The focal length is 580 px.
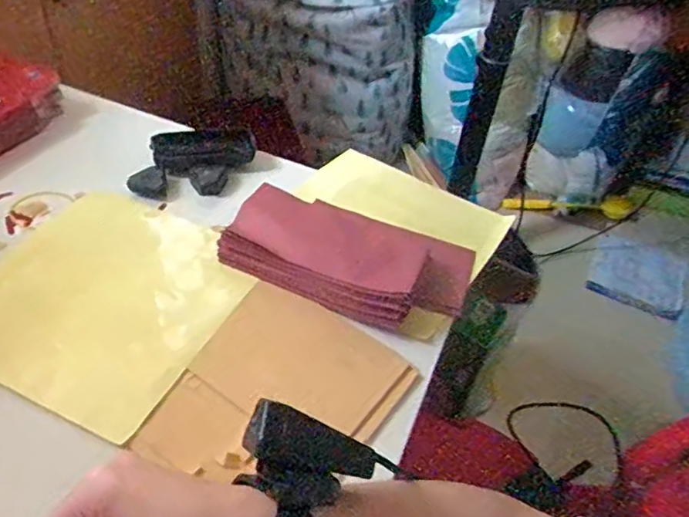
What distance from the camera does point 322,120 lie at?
150.7 centimetres

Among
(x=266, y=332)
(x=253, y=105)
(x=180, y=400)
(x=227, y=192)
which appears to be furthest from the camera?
(x=253, y=105)

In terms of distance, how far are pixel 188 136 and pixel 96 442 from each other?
0.373 metres

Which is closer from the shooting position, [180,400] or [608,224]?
[180,400]

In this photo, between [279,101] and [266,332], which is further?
[279,101]

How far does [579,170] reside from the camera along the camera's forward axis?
1508 millimetres

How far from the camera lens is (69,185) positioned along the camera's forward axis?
0.609m

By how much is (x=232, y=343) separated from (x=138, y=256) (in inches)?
5.65

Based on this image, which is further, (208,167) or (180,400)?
(208,167)

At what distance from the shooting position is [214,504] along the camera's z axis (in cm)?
30.7

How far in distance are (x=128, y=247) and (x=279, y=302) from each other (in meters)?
0.166

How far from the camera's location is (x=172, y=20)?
1.414m

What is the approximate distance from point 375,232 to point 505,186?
41.17 inches

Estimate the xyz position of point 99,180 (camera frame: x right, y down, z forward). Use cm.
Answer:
(-25.9, -8.3, 61.5)

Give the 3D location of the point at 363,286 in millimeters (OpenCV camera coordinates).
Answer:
(16, 25, 513)

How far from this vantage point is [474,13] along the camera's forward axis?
132.5cm

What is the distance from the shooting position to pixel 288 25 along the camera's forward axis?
53.77 inches

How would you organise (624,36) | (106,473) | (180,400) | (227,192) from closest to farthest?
(106,473), (180,400), (227,192), (624,36)

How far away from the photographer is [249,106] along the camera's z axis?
151.3 cm

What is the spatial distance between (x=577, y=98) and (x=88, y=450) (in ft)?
4.521

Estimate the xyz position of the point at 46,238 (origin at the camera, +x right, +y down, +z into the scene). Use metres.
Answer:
(-0.286, -0.019, 0.560)

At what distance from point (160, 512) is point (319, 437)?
90mm

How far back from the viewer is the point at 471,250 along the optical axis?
61.1 centimetres
